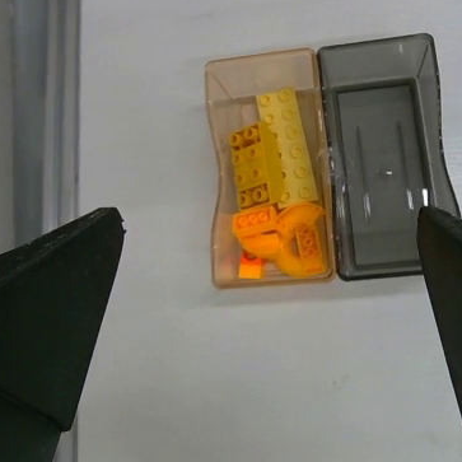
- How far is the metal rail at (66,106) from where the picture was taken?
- 458 millimetres
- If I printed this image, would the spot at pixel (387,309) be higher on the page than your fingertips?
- no
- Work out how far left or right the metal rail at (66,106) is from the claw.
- left: 195 millimetres
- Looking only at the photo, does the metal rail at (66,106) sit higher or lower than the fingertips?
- higher
